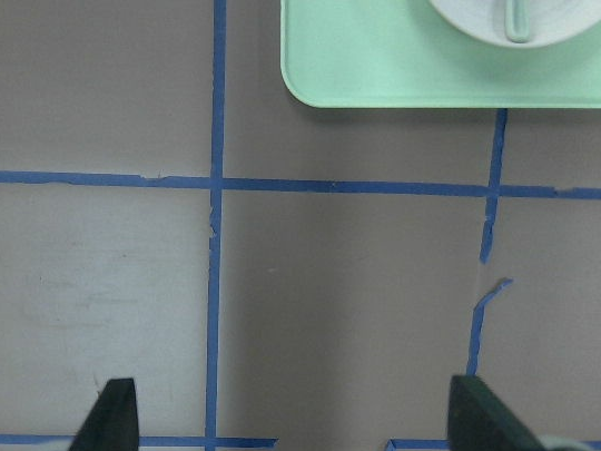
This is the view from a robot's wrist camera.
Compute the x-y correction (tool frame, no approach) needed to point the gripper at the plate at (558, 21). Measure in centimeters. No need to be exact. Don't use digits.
Right: twenty-two centimetres / up: eighteen centimetres.
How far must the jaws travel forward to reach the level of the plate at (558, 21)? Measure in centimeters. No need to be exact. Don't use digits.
Thirty centimetres.
